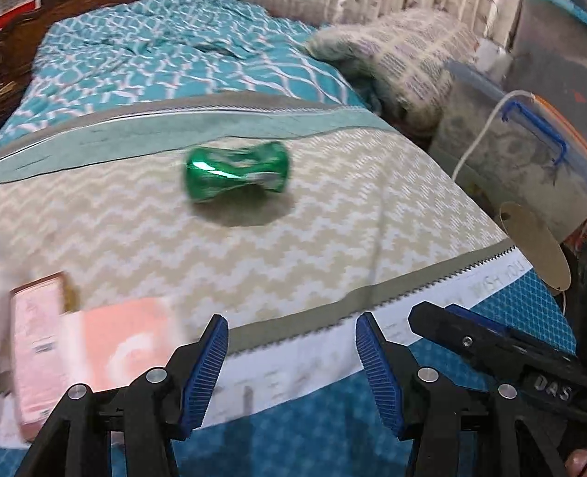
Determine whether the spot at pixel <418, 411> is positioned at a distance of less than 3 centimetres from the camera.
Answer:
Nope.
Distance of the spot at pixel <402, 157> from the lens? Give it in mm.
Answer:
I'd say 428 millimetres.
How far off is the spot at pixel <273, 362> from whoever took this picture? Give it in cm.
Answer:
I'd estimate 18.0 centimetres.
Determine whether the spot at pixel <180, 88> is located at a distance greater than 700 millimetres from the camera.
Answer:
Nope.
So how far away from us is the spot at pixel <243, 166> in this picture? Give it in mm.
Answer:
Estimated at 251 millimetres.
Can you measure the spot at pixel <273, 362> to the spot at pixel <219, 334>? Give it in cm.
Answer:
8.8 centimetres or so.
